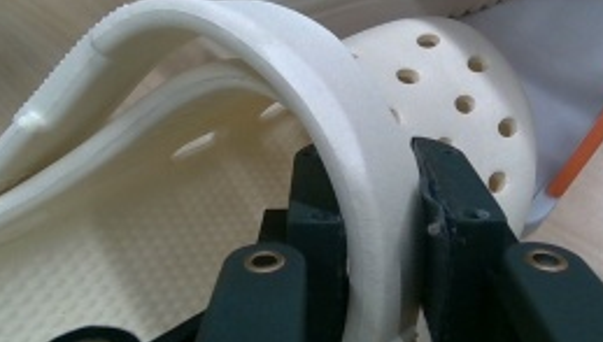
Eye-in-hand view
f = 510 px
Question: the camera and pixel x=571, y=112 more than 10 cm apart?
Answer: yes

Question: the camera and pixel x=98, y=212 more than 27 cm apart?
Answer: no

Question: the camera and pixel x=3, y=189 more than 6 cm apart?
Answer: yes

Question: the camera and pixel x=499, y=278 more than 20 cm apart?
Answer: no

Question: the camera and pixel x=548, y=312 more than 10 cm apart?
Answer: no

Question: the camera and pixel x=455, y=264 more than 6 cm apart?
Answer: yes

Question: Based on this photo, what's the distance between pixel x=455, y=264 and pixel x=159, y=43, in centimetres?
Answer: 7.9 cm

